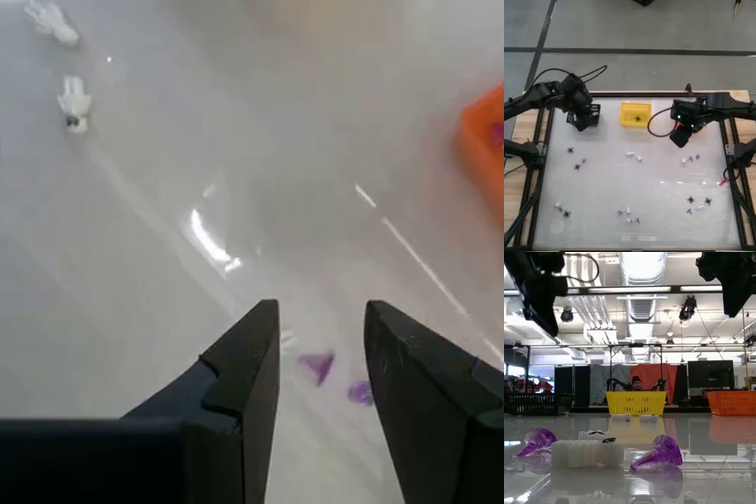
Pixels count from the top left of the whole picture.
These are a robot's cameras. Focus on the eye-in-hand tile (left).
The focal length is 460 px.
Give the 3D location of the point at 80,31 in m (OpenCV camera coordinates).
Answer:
(-0.110, -0.142, 0.301)

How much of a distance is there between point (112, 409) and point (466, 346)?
0.26 meters

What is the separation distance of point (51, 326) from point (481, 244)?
0.30 m

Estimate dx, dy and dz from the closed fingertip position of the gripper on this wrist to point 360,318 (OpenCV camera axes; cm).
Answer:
(5.6, 2.8, 20.2)

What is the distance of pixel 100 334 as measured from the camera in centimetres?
32.6

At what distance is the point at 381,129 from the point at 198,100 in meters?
0.12

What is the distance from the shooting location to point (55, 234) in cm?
31.9

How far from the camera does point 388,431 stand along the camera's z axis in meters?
0.09

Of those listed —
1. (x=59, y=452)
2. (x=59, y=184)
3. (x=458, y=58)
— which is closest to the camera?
(x=59, y=452)

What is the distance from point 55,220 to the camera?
0.32m

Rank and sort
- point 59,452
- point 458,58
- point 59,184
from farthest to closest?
point 59,184 → point 458,58 → point 59,452

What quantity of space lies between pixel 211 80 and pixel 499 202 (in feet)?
0.68

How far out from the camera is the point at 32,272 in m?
0.32

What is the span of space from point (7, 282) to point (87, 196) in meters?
0.08

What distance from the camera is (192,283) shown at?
1.036ft

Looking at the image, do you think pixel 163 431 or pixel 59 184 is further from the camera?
pixel 59 184

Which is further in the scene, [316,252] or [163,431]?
[316,252]

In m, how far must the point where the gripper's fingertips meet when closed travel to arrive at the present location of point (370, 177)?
0.21

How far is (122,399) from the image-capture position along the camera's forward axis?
0.33 meters

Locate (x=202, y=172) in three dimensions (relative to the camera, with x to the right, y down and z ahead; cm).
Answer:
(-3.2, -5.3, 30.6)

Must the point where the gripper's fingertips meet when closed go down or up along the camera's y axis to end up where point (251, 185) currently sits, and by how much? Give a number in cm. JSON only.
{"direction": "up", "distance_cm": 6.3}

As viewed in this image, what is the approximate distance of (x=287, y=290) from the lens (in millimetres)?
311

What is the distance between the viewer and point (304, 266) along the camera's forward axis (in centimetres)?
30.8

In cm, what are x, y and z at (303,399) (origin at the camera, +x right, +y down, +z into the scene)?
(3.7, 10.4, 32.0)

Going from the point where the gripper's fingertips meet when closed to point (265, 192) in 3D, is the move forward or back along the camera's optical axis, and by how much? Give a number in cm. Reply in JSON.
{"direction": "forward", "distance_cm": 19.6}

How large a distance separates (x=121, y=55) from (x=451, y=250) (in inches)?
9.98

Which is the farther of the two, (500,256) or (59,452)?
(500,256)
